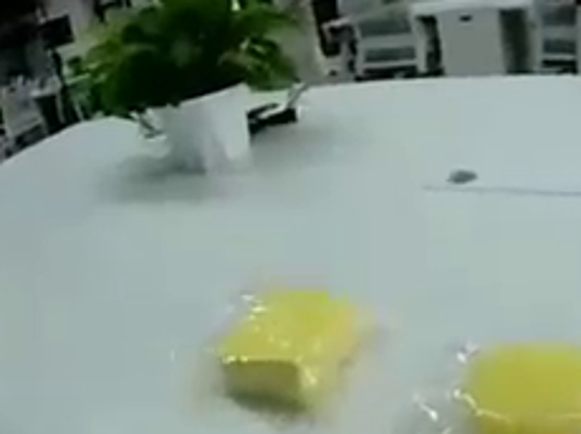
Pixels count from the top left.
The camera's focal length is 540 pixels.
To push the squarish block at (289,346) toward the plant, should I put my hand on the right or left side of the squarish block at (289,346), as seen from the camera? right
With a gradient filter shading the lower part of the frame, which of the plant or the rounder block at (534,402) receives heavier shading? the rounder block
Where would you grab the plant, its left or right side, to pull it in toward the middle of the image? right
Should the camera pan right to bring the rounder block at (534,402) to the centre of the shot? yes
If this photo were flipped top to bottom, would the squarish block at (289,346) appear to the left or right of the rounder block at (534,402)? left
Which direction should the rounder block at (534,402) be pushed, away from the camera or toward the camera, so it ends up the same distance from the lens as the plant? away from the camera
